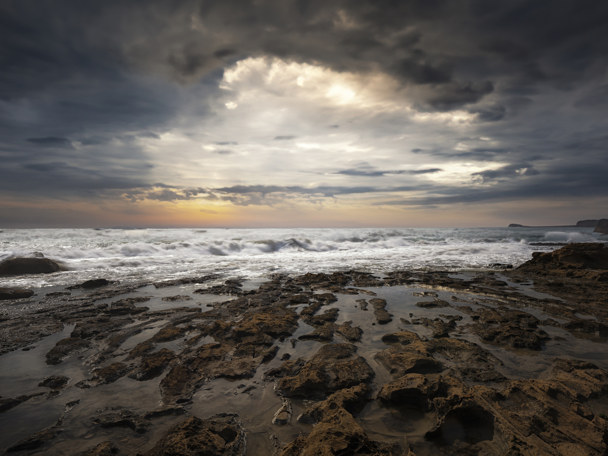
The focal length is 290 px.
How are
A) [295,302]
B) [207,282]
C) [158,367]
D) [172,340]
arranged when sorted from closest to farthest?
1. [158,367]
2. [172,340]
3. [295,302]
4. [207,282]

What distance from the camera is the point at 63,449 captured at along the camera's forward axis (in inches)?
111

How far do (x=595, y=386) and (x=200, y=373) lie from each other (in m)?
4.82

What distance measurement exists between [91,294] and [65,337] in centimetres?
419

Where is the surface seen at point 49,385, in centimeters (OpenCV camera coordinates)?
(-312, 198, 399)

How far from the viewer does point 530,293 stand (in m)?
7.51

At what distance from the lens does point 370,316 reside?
6.09 metres

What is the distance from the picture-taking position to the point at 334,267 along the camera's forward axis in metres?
14.5

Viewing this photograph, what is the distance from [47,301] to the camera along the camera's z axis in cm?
869

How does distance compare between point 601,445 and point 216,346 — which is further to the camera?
point 216,346

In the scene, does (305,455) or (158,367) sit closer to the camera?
(305,455)

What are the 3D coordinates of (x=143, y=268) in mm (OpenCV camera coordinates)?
(-7600, 2032, 14967)

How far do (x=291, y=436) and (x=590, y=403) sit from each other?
3084 mm

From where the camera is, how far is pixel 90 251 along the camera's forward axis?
2097 centimetres

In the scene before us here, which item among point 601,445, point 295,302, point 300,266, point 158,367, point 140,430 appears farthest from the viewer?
point 300,266

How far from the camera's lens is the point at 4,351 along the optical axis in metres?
5.20

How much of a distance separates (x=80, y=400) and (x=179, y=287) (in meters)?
6.64

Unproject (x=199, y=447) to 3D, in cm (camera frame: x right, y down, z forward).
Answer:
(-87, 189, 257)

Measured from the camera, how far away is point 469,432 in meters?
2.42

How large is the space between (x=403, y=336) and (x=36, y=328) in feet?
23.2

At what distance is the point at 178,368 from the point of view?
4140 millimetres

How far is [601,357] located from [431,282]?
573 centimetres

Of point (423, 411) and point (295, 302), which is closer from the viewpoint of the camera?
point (423, 411)
